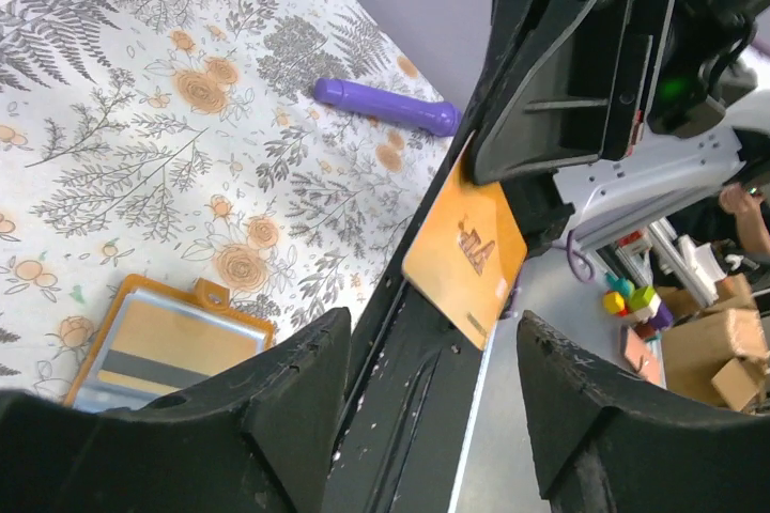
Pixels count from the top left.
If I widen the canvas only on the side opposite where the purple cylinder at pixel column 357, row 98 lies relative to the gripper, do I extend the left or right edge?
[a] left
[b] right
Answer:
[b] right
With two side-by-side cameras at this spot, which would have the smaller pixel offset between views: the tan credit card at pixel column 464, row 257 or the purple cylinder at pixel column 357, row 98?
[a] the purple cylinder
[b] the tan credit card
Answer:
[a] the purple cylinder
